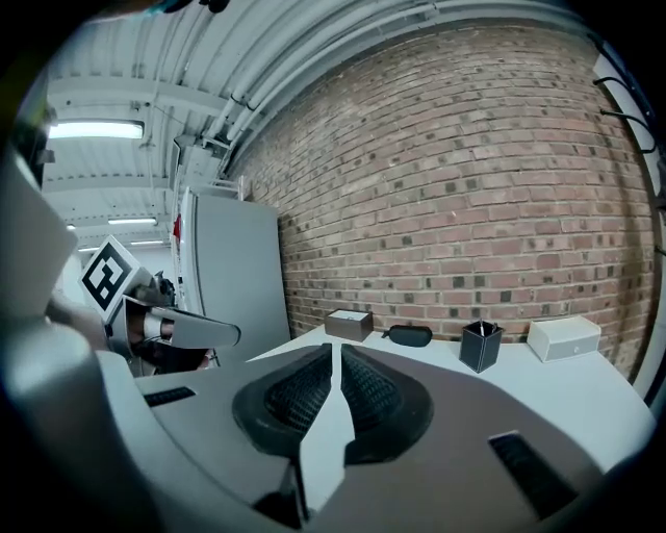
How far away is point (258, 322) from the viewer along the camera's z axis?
82.6 cm

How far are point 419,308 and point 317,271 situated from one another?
22.01 inches

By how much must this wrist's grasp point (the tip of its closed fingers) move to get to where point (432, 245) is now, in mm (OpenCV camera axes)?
(374, -137, 431)

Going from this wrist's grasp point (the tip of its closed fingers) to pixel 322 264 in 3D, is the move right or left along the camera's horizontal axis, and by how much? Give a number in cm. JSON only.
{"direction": "left", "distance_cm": 6.7}

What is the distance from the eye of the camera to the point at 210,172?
162.3cm

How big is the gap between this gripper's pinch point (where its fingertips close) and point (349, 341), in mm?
593

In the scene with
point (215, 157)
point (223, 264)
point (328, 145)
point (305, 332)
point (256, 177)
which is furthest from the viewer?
point (215, 157)

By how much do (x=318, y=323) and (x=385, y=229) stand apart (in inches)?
25.89

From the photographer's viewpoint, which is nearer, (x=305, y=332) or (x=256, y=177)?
(x=305, y=332)

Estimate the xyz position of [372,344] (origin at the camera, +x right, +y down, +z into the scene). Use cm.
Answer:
(14.9, 31.2, 59.3)

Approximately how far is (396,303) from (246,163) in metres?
1.951

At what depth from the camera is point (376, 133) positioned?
1.980ft

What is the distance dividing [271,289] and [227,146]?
1756 millimetres

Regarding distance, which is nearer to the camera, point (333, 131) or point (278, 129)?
point (333, 131)

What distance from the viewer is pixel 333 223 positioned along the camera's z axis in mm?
796

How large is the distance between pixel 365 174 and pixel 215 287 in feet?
2.950

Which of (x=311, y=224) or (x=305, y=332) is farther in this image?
(x=305, y=332)

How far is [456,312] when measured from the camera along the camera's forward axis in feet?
1.630

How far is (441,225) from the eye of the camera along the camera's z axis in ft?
1.668

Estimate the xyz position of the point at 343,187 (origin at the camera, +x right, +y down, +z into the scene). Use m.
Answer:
(0.043, -0.399, 0.740)

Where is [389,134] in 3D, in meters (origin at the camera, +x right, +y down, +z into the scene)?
(0.247, -0.603, 0.569)

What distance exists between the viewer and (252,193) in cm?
131.7

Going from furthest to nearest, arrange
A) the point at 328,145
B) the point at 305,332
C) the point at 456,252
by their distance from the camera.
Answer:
the point at 305,332
the point at 328,145
the point at 456,252

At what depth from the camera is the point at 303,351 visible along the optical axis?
96 millimetres

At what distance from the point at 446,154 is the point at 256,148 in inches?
65.29

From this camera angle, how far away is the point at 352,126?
2.190ft

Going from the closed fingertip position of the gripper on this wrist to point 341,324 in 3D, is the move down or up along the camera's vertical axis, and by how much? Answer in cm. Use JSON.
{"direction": "down", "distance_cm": 19.7}
